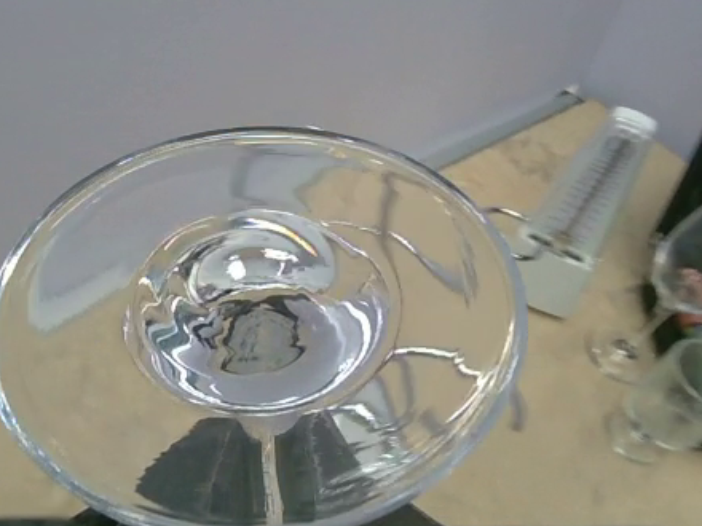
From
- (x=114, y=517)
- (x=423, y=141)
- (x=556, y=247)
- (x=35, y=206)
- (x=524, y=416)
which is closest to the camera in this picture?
(x=114, y=517)

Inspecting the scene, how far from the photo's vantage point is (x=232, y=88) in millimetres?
517

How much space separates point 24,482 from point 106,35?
32.6 centimetres

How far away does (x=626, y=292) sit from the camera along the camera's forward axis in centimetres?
71.3

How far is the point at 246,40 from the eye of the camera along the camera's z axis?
0.49m

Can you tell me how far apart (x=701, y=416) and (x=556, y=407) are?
123 millimetres

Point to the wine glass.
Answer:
[249, 337]

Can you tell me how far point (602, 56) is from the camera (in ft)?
3.21

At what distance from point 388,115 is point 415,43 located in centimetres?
8.4

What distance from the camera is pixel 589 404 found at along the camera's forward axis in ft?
1.97

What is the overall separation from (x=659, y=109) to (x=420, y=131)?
0.41 meters

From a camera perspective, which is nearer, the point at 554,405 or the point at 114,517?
the point at 114,517

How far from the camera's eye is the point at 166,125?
49.4 centimetres

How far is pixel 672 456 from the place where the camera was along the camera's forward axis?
1.909 feet

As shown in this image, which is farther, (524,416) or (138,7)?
(524,416)

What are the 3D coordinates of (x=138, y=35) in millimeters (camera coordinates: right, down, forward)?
(-146, -156, 424)

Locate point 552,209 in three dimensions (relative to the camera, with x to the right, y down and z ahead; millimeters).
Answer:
(194, -51, 619)

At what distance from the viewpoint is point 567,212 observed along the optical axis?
2.009 feet
